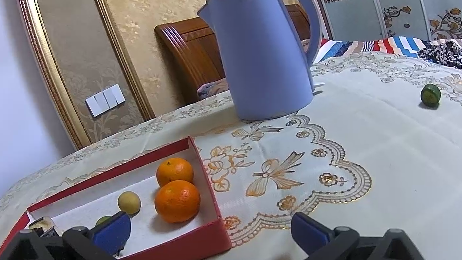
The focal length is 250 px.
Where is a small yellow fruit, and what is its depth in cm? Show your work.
Pixel: (129, 203)
Opposite edges: (120, 194), (138, 211)
Size in the image = √((138 − 120)² + (211 − 194)²) = 25 px
Real size ≈ 2.8 cm
Depth = focal length × real size ÷ size in the image = 250 × 2.8 ÷ 25 = 28.0 cm
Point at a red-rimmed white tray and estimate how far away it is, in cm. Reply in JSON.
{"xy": [158, 246], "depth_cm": 16.5}
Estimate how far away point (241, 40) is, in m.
0.356
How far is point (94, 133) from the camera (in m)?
0.994
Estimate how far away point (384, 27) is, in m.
2.236
